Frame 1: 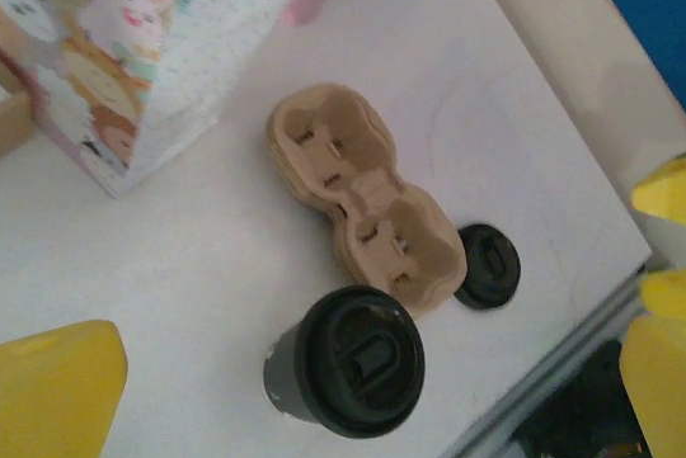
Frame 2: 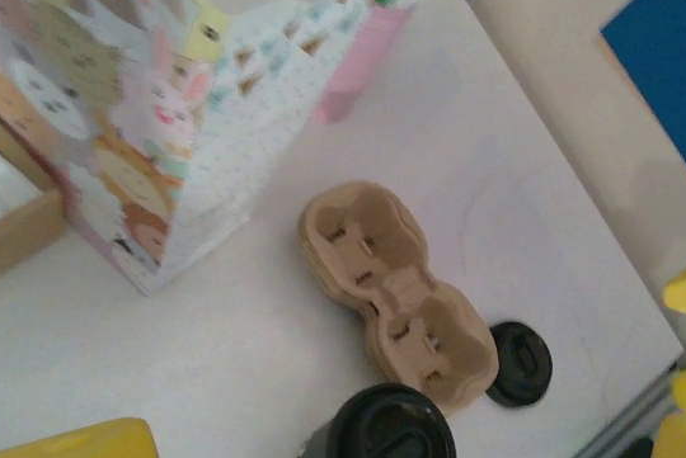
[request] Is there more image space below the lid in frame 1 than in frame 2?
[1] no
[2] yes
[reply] 2
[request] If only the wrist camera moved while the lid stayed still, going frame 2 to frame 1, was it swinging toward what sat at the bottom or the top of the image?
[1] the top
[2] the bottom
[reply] 2
